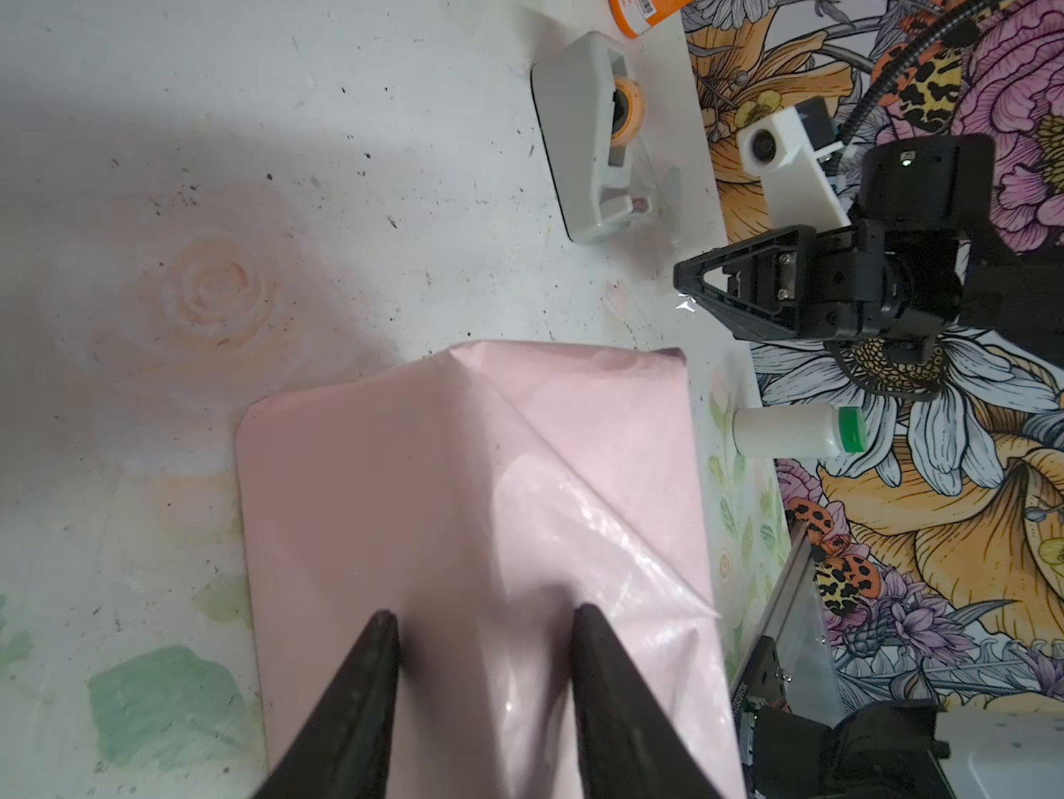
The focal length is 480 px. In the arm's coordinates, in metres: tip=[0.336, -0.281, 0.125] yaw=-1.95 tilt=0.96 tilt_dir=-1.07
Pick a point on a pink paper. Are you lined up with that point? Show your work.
Pink paper: pixel (477, 490)
Spot straight below the gripper: (482, 642)
Gap right in the image: about -0.014 m
Gap up in the image: about 0.027 m
Image right, in the arm's axes = (cos(yaw), sin(yaw)) = (cos(-1.95), sin(-1.95)) = (-0.370, -0.929)
Image up, in the arm's axes = (-sin(yaw), cos(yaw)) = (0.929, -0.370)
Move = gap right * image right + gap up * image up = -0.014 * (-0.370, -0.929) + 0.027 * (0.929, -0.370) = (0.030, 0.003) m
New position = tip + move = (0.336, -0.281) + (0.030, 0.003) = (0.366, -0.278) m
Length of the move = sqrt(0.030^2 + 0.003^2) = 0.030 m
Lined up (within 0.02 m)? 0.030 >= 0.02, so no
